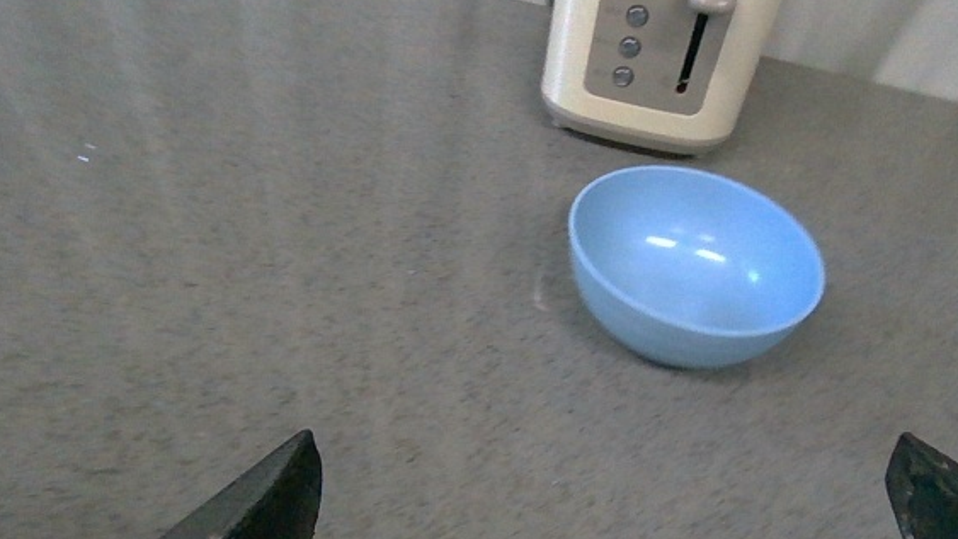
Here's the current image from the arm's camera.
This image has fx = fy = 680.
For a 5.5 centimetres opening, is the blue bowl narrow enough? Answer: No
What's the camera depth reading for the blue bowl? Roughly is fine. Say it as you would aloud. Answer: Forty-one centimetres
